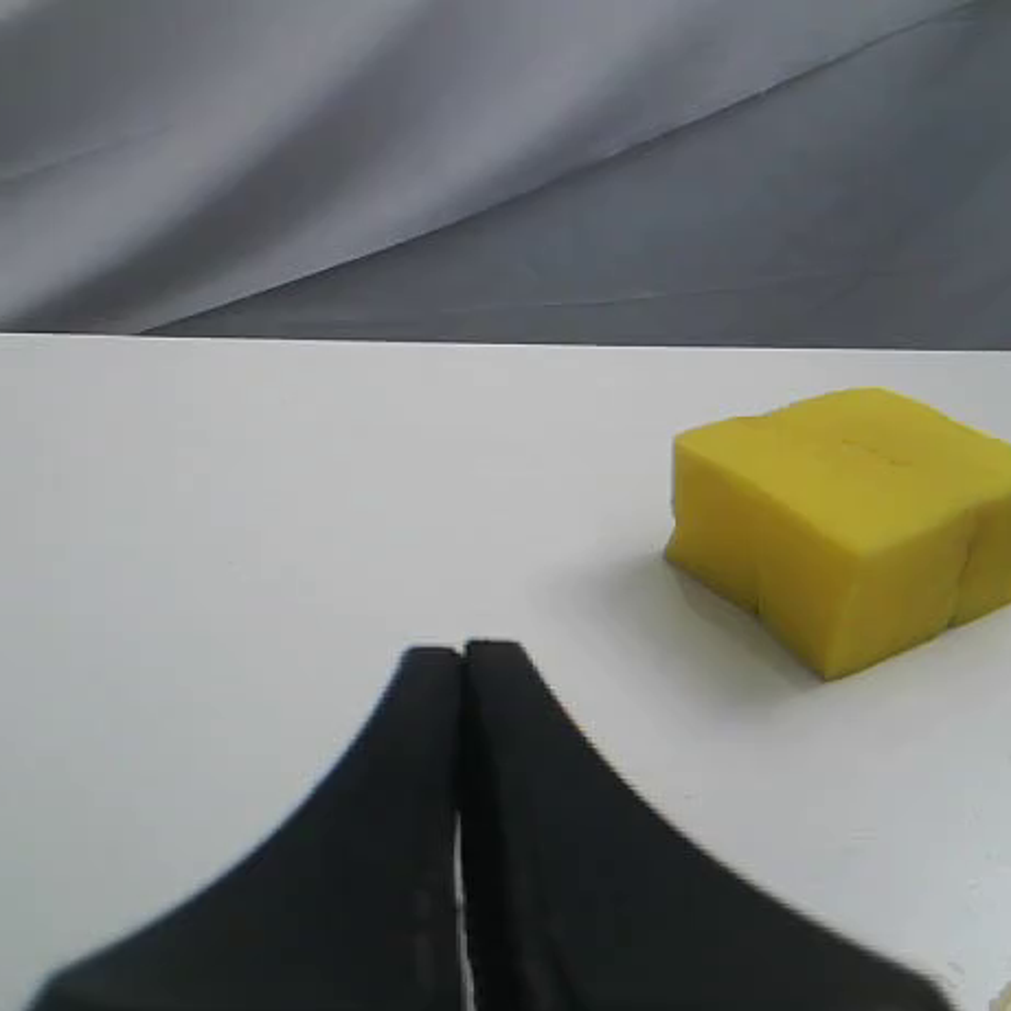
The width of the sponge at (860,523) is 152 mm.
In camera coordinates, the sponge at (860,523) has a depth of 393 mm.
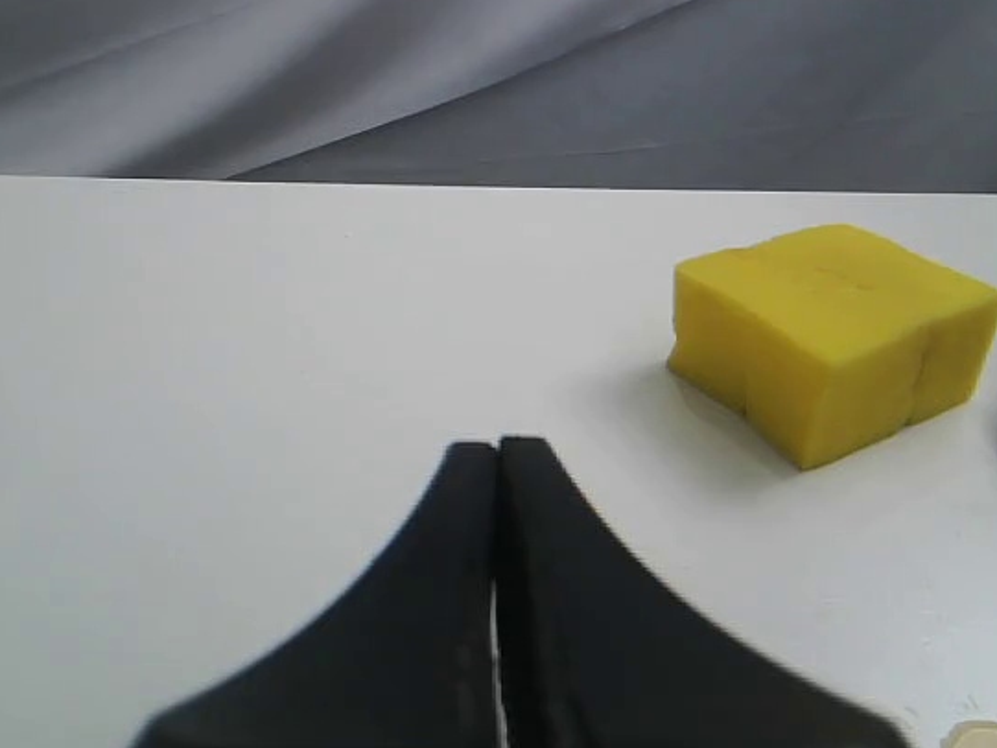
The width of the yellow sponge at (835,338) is 153 mm.
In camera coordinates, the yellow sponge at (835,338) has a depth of 392 mm.
